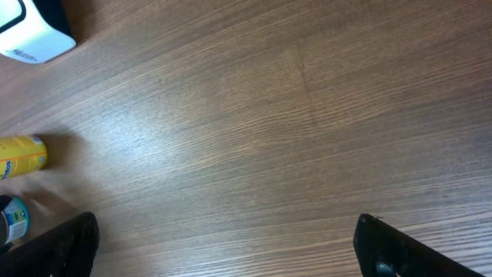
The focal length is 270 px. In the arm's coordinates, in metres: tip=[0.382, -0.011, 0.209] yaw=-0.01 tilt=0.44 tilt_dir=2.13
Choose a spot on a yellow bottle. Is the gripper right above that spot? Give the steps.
Yellow bottle: pixel (1, 158)
Spot straight below the gripper: (274, 147)
Error right in the image ~ -0.341 m
Error up in the image ~ -0.021 m
Image right, in the arm's axes = (cos(yaw), sin(yaw)) = (cos(-0.01), sin(-0.01)) = (1.000, -0.010)
Image up, in the arm's axes = (-sin(yaw), cos(yaw)) = (0.010, 1.000)
Move = error right * image right + error up * image up = -0.341 * (1.000, -0.010) + (-0.021) * (0.010, 1.000) = (-0.341, -0.018) m
Target = tip + move = (0.382, -0.011) + (-0.341, -0.018) = (0.041, -0.029) m
Distance to move = sqrt((-0.341)**2 + (-0.018)**2) = 0.341 m
Lined up (within 0.02 m)? 0.341 >= 0.02, so no
